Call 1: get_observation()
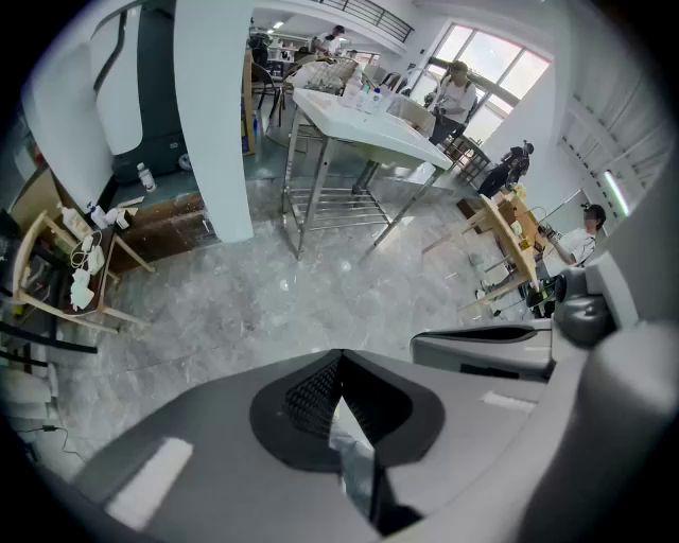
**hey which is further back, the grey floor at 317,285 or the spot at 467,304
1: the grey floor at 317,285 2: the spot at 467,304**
2

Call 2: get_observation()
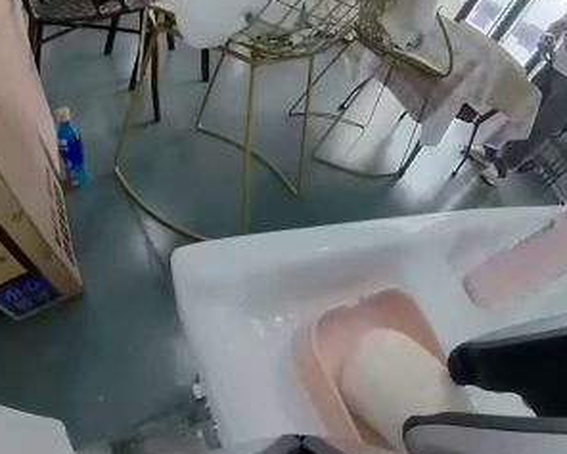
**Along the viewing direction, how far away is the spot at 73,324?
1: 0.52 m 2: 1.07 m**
1

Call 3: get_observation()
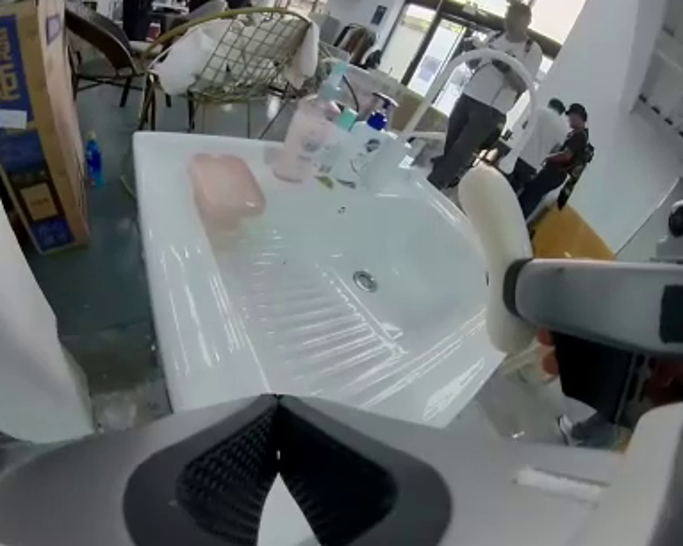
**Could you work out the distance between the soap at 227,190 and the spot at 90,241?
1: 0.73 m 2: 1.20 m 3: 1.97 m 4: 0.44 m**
1

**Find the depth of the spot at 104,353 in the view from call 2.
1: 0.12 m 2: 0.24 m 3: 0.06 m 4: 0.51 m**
4

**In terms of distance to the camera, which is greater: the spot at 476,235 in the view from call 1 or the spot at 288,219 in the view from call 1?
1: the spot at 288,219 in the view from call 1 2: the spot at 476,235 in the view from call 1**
2

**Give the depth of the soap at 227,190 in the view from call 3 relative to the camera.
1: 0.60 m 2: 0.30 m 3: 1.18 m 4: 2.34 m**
2

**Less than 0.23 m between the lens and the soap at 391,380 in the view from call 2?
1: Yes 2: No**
1

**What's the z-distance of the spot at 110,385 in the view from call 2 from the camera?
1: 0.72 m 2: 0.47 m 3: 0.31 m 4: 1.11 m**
2

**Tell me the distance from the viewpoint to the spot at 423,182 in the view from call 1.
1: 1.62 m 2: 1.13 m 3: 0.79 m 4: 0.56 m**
1

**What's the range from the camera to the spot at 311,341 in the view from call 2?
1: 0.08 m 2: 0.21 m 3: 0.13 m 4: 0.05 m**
3

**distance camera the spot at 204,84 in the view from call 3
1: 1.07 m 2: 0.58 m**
2

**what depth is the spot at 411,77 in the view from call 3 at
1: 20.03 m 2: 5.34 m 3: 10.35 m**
2

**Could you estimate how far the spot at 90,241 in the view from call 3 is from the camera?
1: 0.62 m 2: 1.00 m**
1

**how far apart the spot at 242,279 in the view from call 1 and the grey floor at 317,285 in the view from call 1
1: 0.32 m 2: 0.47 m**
2

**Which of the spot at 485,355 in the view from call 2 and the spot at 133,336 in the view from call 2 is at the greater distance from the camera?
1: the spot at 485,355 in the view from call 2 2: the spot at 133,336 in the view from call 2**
2

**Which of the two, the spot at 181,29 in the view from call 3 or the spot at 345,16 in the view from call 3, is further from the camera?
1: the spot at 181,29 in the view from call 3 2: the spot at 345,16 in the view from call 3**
2

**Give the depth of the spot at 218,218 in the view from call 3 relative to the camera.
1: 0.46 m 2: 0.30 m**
2

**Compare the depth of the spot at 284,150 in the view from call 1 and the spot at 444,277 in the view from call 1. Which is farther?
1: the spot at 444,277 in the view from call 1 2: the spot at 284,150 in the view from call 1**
1

